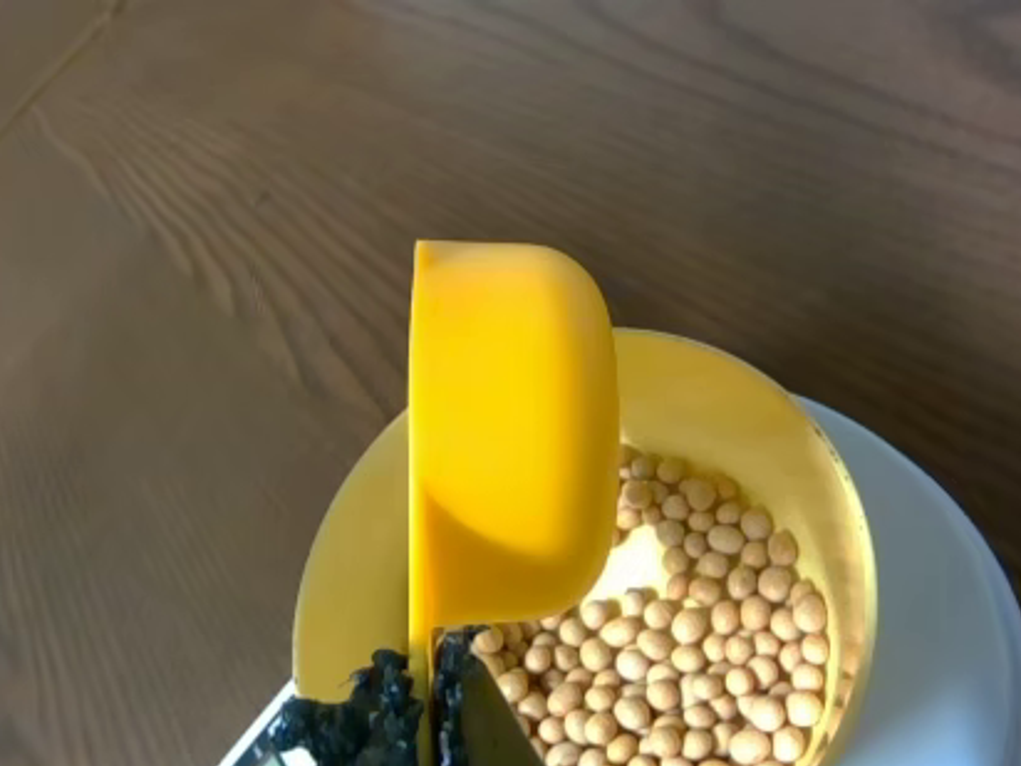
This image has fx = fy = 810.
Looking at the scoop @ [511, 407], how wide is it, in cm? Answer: I'd estimate 2.9 cm.
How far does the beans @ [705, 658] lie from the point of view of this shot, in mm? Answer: That's 172 mm.
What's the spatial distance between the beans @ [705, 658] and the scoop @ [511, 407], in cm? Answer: About 9.7 cm, straight-line.
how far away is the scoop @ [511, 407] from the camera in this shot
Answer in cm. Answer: The scoop @ [511, 407] sits about 10.7 cm away.
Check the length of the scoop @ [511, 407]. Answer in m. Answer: Approximately 0.056 m.
